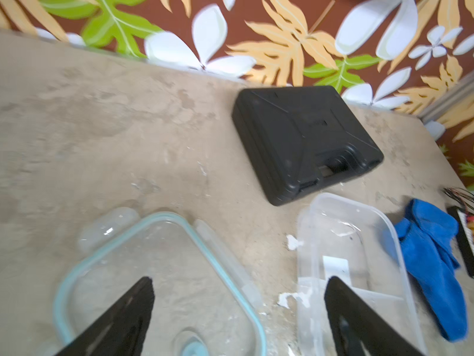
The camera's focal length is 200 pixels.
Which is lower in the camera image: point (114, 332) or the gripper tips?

Point (114, 332).

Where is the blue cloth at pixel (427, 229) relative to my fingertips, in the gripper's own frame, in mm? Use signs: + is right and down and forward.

328, 152, 212

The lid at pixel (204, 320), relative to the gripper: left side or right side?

left

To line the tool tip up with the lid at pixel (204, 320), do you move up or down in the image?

down

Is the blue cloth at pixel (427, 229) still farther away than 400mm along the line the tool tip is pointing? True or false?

False.

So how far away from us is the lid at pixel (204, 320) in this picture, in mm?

224

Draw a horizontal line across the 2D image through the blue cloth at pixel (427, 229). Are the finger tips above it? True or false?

False.

